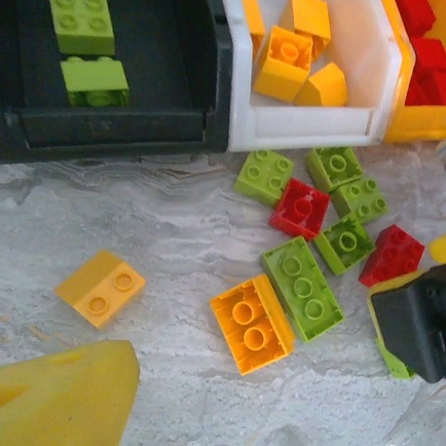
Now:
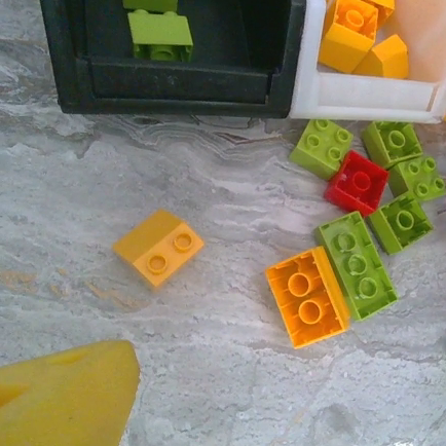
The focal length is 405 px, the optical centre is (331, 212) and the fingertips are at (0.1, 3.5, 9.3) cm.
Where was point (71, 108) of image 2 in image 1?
[7, 159]
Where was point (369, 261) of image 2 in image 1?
[315, 283]
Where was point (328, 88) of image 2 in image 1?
[264, 122]
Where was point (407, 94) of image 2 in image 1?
[343, 120]
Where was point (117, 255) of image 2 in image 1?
[60, 298]
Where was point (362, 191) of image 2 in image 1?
[304, 217]
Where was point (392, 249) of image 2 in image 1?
[337, 269]
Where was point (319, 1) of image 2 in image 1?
[245, 43]
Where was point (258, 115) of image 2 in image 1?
[198, 151]
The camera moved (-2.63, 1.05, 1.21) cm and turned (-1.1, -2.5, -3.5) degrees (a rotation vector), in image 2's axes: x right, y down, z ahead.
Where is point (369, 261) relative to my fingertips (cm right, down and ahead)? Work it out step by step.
Same point in image 1: (315, 283)
Lens distortion: small
Without the rotation = (315, 283) rotated by (1.1, 2.5, 3.5) degrees = (329, 274)
Shift in x = 329 − 369 = -40 px
Pixels from centre = 329 − 331 = -2 px
Depth = (focal length × move right − pixels from centre × move ahead) / shift = (405 × (-2.63) − (-2) × 1.21) / (-40) = (-1065.15 − (-2.42)) / (-40) = -1062.73 / (-40) = 26.6 cm
Right of the camera = (x − centre x) × depth / focal length = (369 − 331) × 26.6 / 405 = 2.5 cm
Down from the camera = (y − centre y) × depth / focal length = (261 − 212) × 26.6 / 405 = 3.2 cm
Offset = (right, down, depth) − fingertips = (2.5, 3.2, 26.6) − (0.1, 3.5, 9.3) = (2.4, -0.3, 17.3) cm
If I closed now, would that point be between the fingertips? no
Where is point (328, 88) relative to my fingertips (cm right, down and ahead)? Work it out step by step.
Same point in image 1: (264, 122)
Lens distortion: small
Without the rotation = (264, 122) rotated by (1.1, 2.5, 3.5) degrees = (288, 111)
Shift in x = 288 − 328 = -40 px
Pixels from centre = 288 − 331 = -43 px
Depth = (focal length × move right − pixels from centre × move ahead) / shift = (405 × (-2.63) − (-43) × 1.21) / (-40) = (-1065.15 − (-52.03)) / (-40) = -1013.12 / (-40) = 25.3 cm
Right of the camera = (x − centre x) × depth / focal length = (328 − 331) × 25.3 / 405 = -0.2 cm
Down from the camera = (y − centre y) × depth / focal length = (88 − 212) × 25.3 / 405 = -7.7 cm
Offset = (right, down, depth) − fingertips = (-0.2, -7.7, 25.3) − (0.1, 3.5, 9.3) = (-0.3, -11.2, 16.0) cm
If I closed now, would that point be between the fingertips? no
